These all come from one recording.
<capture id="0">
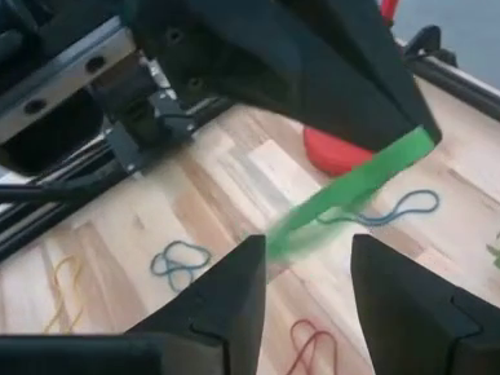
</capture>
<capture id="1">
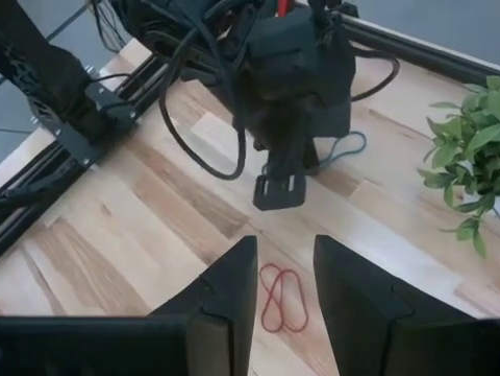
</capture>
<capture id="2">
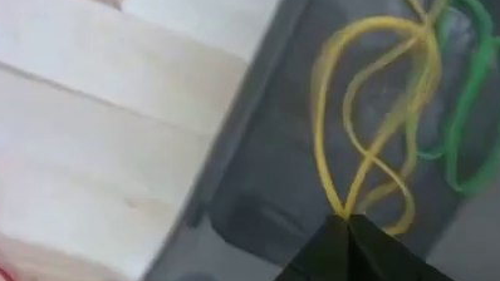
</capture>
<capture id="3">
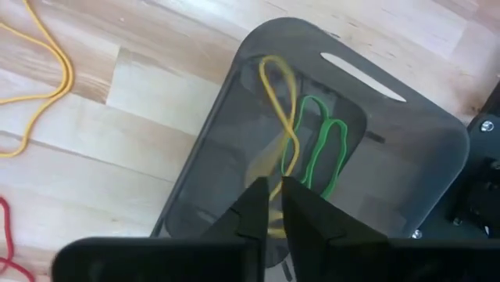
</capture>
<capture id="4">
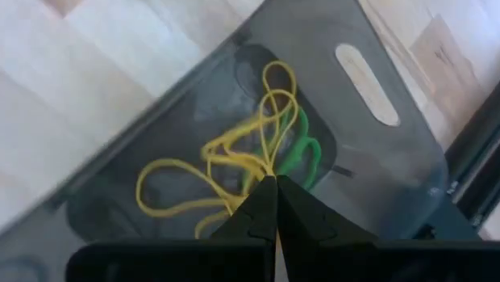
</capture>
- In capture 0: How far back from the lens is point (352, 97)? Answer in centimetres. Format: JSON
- {"estimate_cm": 10}
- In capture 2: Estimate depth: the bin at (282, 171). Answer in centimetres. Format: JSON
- {"estimate_cm": 21}
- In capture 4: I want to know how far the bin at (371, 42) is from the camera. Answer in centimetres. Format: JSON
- {"estimate_cm": 21}
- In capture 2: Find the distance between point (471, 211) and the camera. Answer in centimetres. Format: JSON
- {"estimate_cm": 20}
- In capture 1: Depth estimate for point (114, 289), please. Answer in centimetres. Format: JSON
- {"estimate_cm": 46}
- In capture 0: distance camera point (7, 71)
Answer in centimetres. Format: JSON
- {"estimate_cm": 11}
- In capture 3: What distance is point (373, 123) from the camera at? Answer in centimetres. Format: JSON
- {"estimate_cm": 22}
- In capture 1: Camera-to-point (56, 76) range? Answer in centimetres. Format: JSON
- {"estimate_cm": 45}
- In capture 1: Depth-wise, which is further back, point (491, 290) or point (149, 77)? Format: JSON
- {"estimate": "point (149, 77)"}
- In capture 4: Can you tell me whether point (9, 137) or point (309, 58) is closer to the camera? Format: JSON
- {"estimate": "point (9, 137)"}
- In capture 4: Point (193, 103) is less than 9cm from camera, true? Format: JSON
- {"estimate": false}
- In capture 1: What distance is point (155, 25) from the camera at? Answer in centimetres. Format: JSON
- {"estimate_cm": 25}
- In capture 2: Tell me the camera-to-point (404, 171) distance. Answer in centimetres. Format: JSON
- {"estimate_cm": 20}
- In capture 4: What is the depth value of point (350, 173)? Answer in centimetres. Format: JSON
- {"estimate_cm": 23}
